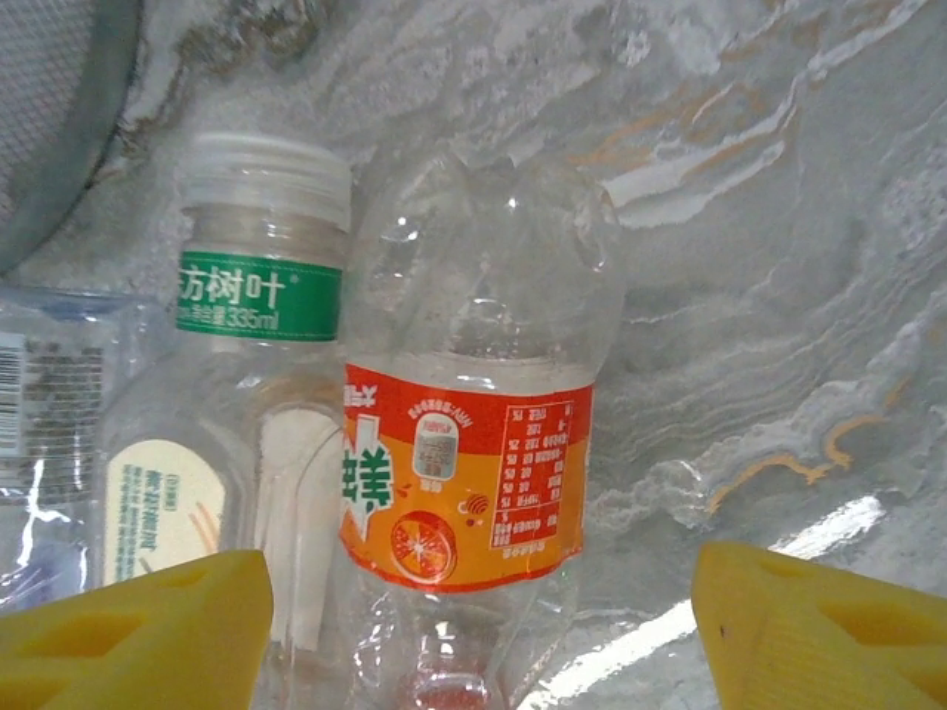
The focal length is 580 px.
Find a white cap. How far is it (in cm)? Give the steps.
Pixel: (234, 169)
Edge pixels: (188, 163), (349, 191)
Apparent size = √((349 - 188)² + (191 - 163)²) = 163 px
Actual size ≈ 3.7 cm
Depth = focal length · actual size / apparent size = 580 · 3.7 / 163 = 13.2 cm
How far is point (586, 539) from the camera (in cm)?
16.3
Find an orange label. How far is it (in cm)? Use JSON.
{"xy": [465, 481], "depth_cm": 11.2}
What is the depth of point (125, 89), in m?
0.19
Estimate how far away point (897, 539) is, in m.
0.14
